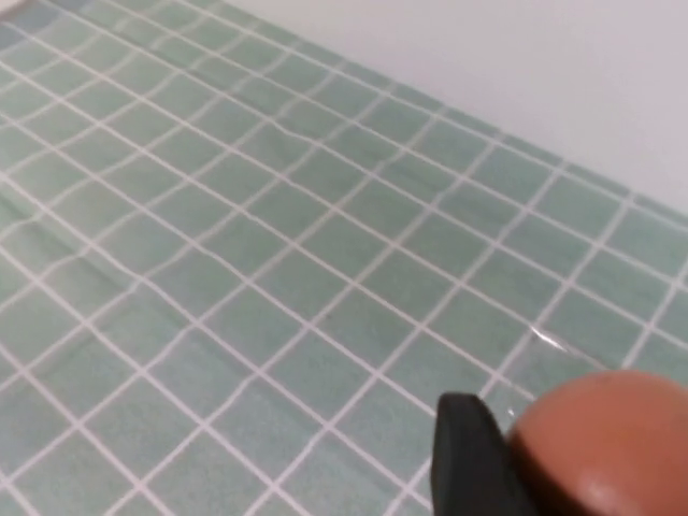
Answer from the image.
How far is point (531, 371) to the egg at (607, 445)? [m] A rough figure will do. Answer: 0.24
How far from the camera would you say point (531, 371) is? [m] A rough figure will do. Answer: 0.33
Between the egg at (607, 445) and point (80, 487), which is further from where the shot was taken? Answer: point (80, 487)
Estimate the distance from the camera to point (423, 460). [m] A rough figure will do. Answer: 0.30
From where this photo was taken, how far away is point (174, 384)? [m] A rough figure will do. Answer: 0.33
Estimate the true distance between point (423, 460) and point (95, 98). [m] A rough figure will do. Answer: 0.35
